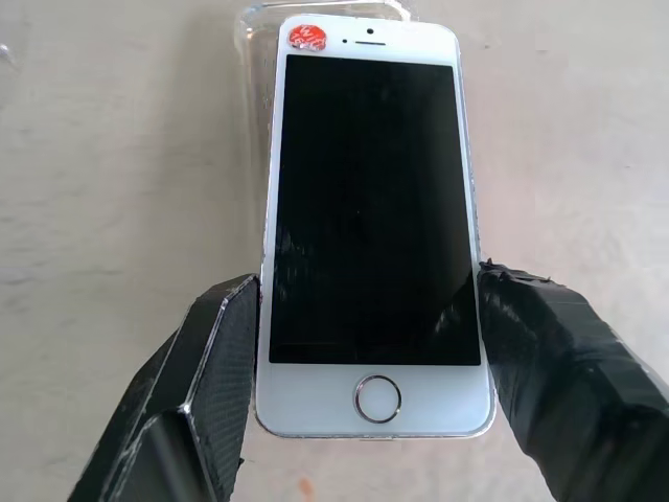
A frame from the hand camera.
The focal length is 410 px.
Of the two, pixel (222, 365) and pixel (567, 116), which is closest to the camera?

pixel (222, 365)

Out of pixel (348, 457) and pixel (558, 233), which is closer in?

pixel (348, 457)

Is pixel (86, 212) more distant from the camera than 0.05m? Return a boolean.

true

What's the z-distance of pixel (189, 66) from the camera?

0.140m

